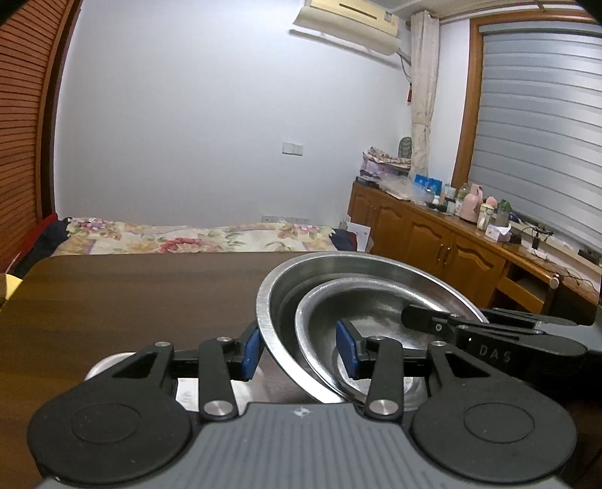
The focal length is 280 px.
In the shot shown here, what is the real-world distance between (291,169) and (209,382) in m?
2.253

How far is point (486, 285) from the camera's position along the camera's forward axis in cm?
118.1

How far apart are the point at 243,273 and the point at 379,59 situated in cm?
251.1

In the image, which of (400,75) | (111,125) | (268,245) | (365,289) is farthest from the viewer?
(400,75)

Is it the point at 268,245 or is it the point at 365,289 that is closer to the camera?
the point at 365,289

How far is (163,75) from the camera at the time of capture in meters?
1.521

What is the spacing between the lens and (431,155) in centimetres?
201.0

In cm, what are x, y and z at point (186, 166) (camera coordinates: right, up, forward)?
(-87.4, 71.7, 189.0)

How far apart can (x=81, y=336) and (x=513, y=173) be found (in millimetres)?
2108

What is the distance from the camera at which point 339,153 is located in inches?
88.79

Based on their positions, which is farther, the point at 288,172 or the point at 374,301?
the point at 288,172

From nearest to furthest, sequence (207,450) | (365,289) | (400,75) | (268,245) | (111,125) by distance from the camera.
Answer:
(207,450) < (365,289) < (268,245) < (111,125) < (400,75)

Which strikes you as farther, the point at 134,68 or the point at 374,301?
the point at 134,68

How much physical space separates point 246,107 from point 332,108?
704 mm

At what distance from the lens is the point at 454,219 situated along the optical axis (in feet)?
5.110

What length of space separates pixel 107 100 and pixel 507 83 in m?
2.879

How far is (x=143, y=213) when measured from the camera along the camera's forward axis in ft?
6.259

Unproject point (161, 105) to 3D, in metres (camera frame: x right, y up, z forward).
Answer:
(-1.031, 1.142, 1.621)

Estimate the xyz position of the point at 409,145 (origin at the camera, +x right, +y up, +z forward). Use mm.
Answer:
(937, 1029, 2206)

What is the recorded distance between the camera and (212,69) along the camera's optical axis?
1632mm

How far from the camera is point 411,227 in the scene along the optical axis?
1724mm

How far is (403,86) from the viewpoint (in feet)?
7.008

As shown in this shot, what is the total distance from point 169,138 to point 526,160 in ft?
8.111
